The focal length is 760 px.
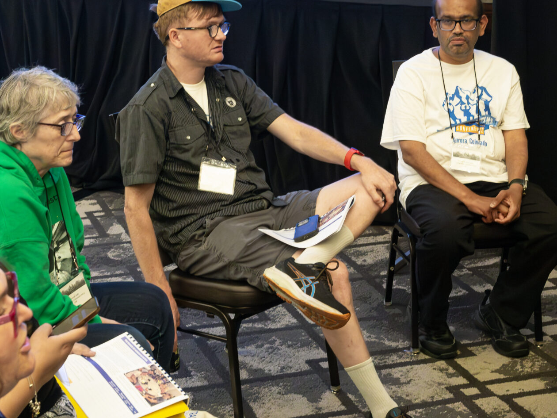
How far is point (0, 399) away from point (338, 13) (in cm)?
315

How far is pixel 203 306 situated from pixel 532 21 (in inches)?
92.2

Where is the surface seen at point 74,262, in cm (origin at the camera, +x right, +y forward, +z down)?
(-55, 202, 15)

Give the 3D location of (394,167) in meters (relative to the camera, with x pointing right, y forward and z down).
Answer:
(0.61, 4.06, -0.22)

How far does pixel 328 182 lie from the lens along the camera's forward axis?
14.2 feet

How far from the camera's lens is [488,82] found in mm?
2939

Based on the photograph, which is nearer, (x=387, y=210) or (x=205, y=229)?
(x=205, y=229)

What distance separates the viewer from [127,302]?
82.2 inches

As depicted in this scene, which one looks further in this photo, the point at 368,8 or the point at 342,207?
the point at 368,8

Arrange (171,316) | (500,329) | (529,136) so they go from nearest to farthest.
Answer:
(171,316)
(500,329)
(529,136)

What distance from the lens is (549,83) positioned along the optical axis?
12.1 feet

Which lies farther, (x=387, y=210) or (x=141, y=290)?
(x=387, y=210)

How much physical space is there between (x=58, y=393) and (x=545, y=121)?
2.88 meters

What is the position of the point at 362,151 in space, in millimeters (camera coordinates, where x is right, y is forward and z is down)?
(452, 4151, -314)

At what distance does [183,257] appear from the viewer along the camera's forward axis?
89.7 inches

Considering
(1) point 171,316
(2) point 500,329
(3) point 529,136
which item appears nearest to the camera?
(1) point 171,316

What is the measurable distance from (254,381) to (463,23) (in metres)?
1.51

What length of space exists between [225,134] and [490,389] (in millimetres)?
1203

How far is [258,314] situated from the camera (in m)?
3.11

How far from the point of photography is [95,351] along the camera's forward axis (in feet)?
5.50

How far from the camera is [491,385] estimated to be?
100 inches

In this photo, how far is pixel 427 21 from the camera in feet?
12.9

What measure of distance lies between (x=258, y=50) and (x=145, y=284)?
237 centimetres
